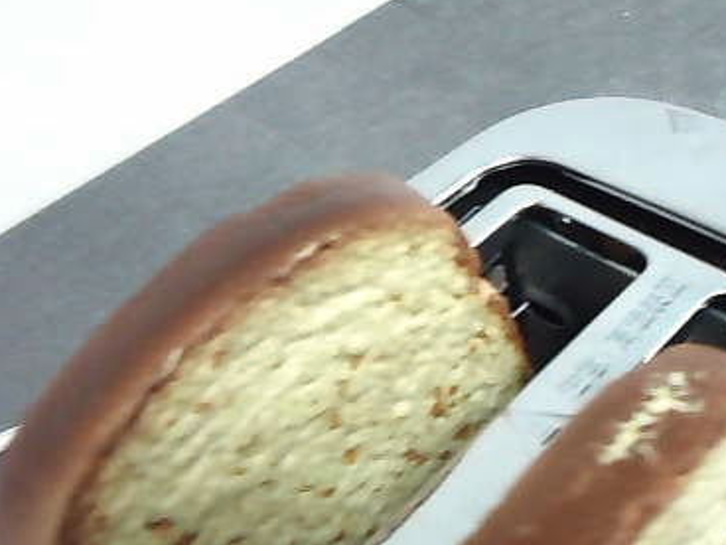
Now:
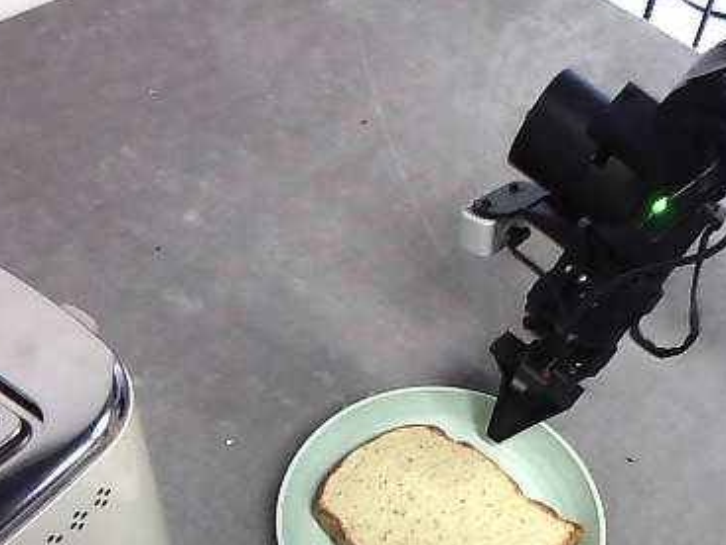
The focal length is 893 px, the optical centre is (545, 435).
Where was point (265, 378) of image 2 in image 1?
out of view
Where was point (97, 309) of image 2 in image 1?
hidden
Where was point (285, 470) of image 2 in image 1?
out of view
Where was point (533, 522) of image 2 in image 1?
out of view
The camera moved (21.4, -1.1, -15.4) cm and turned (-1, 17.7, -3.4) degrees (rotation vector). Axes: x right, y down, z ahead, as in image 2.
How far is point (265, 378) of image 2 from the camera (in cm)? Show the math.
Same point in image 1: out of view, so can't triangulate
Depth: about 60.9 cm
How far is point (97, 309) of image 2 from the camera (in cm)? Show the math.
Same point in image 1: hidden, so can't triangulate
Depth: about 61.3 cm
